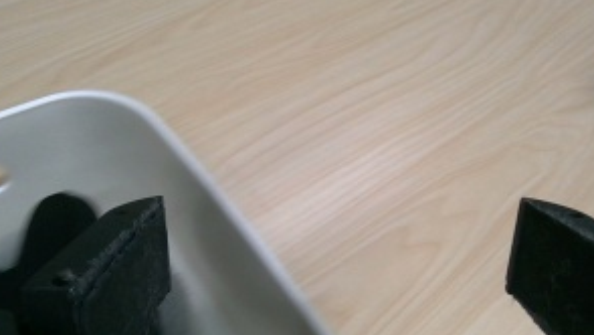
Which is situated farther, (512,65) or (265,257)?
(512,65)

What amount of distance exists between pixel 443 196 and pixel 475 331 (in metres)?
0.092

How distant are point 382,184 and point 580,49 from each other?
27.5cm

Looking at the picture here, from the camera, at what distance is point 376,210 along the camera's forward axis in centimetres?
29.0

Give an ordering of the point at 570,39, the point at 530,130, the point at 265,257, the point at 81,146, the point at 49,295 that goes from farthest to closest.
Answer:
the point at 570,39 → the point at 530,130 → the point at 81,146 → the point at 265,257 → the point at 49,295

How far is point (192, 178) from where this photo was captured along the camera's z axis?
0.195 metres

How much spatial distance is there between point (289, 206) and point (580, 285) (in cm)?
21.6

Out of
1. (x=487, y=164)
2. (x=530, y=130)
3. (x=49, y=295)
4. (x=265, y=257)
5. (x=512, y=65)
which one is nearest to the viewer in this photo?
(x=49, y=295)

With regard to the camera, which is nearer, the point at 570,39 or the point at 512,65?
the point at 512,65

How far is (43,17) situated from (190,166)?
0.241 m

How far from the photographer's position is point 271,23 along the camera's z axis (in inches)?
14.82

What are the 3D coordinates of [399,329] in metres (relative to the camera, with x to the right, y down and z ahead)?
(0.059, 0.095, 0.249)

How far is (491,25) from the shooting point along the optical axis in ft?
1.381

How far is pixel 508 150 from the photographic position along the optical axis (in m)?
0.336

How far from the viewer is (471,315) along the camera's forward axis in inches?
10.22

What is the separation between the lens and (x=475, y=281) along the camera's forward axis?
0.272m

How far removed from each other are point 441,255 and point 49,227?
226mm

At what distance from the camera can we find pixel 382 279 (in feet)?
0.867

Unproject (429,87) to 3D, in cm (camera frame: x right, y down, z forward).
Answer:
(10.8, -6.5, 36.2)

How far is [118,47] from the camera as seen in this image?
1.107ft

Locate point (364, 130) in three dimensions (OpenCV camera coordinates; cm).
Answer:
(5.0, -2.7, 32.7)

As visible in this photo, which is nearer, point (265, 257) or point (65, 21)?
point (265, 257)

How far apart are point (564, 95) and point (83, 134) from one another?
0.378 metres
